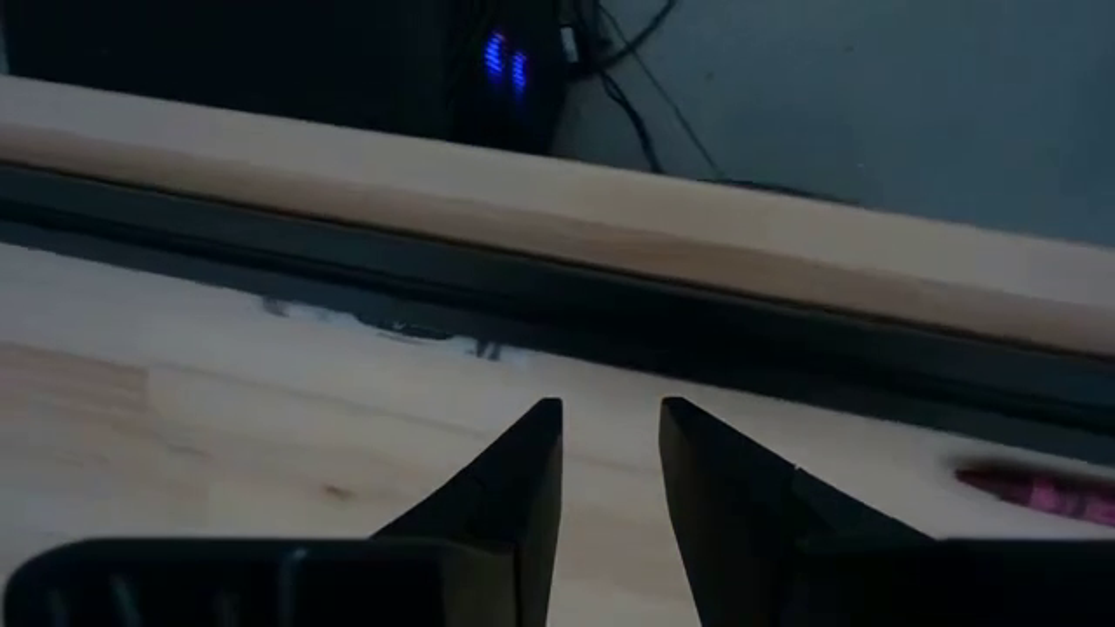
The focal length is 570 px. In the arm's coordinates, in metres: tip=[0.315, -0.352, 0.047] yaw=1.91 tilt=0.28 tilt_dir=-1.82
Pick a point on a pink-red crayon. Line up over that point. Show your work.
Pink-red crayon: at (1046, 493)
Spot straight below the gripper: (632, 380)
Gap right in the picture ~ 0.096 m
Gap up in the picture ~ -0.026 m
Picture right, in the arm's axes = (cos(yaw), sin(yaw)) = (cos(1.91), sin(1.91)) = (-0.333, 0.943)
Picture up, in the arm's axes = (-sin(yaw), cos(yaw)) = (-0.943, -0.333)
Move = gap right * picture right + gap up * picture up = 0.096 * (-0.333, 0.943) + (-0.026) * (-0.943, -0.333) = (-0.007, 0.099) m
New position = tip + move = (0.315, -0.352) + (-0.007, 0.099) = (0.308, -0.253) m
Length of the move = sqrt((-0.007)**2 + 0.099**2) = 0.099 m
Already lined up (within 0.02 m)? 0.099 >= 0.02, so no
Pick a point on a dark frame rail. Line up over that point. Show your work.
Dark frame rail: at (525, 288)
Spot straight below the gripper: (632, 380)
Gap right in the picture ~ -0.027 m
Gap up in the picture ~ 0.020 m
Picture right, in the arm's axes = (cos(yaw), sin(yaw)) = (cos(1.91), sin(1.91)) = (-0.333, 0.943)
Picture up, in the arm's axes = (-sin(yaw), cos(yaw)) = (-0.943, -0.333)
Move = gap right * picture right + gap up * picture up = -0.027 * (-0.333, 0.943) + 0.020 * (-0.943, -0.333) = (-0.010, -0.032) m
New position = tip + move = (0.315, -0.352) + (-0.010, -0.032) = (0.305, -0.384) m
Length of the move = sqrt((-0.010)**2 + (-0.032)**2) = 0.034 m
Already lined up (within 0.02 m)? 0.034 >= 0.02, so no
